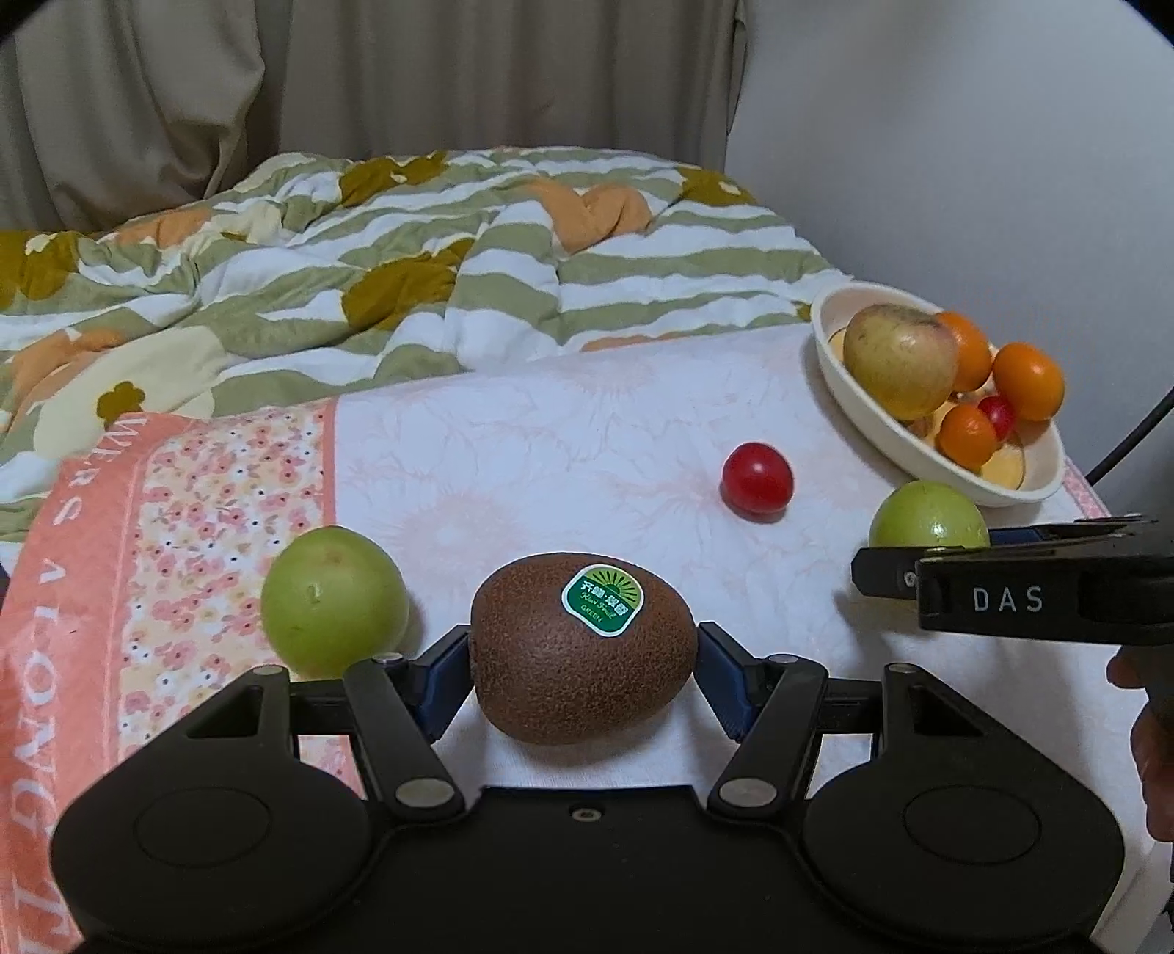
The nearer to the camera, of the kiwi @ (582, 645) and the red cherry tomato @ (757, 481), is the kiwi.
In this image, the depth of the pink floral cloth @ (513, 440) is roughly 24.9 cm.
A string stretched from the pink floral cloth @ (513, 440) to the small green fruit @ (334, 602) would measure 12.2 cm.
Seen from the camera, the small green fruit @ (334, 602) lies at a depth of 15.1 cm.
The true width of the kiwi @ (582, 645) is 5.8 cm.
